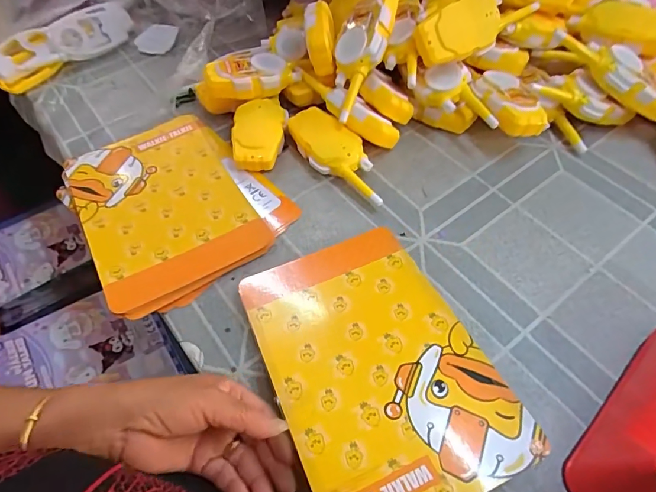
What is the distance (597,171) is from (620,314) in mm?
190

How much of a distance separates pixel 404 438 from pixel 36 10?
79.3 centimetres

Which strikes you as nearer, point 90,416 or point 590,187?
point 90,416

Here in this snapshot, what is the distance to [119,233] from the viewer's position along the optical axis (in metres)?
0.45

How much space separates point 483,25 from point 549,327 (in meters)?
0.35

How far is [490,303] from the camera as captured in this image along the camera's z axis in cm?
41.0

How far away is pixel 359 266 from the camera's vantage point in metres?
0.41

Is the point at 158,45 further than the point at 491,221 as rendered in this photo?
Yes

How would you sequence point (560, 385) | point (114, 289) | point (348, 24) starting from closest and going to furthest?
point (560, 385) → point (114, 289) → point (348, 24)

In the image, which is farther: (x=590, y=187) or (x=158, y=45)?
(x=158, y=45)

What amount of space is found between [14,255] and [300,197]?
0.65 meters

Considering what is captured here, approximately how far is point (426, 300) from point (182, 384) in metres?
0.22

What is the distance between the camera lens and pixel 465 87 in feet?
1.60

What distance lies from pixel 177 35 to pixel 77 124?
0.23m

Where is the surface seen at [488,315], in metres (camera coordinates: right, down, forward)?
(0.159, 0.069, 0.404)

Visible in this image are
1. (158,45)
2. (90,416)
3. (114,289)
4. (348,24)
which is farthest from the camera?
(158,45)

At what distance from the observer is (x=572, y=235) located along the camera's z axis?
0.45m

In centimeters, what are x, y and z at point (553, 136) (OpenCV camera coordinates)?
(29.4, -14.3, 53.2)

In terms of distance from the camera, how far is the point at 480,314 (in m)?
0.41

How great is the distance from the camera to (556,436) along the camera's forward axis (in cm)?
34.3

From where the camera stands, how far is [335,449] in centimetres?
30.1

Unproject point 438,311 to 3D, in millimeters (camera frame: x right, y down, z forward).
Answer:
(100, 60, 372)

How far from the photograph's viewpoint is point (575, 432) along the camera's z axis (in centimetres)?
34.4
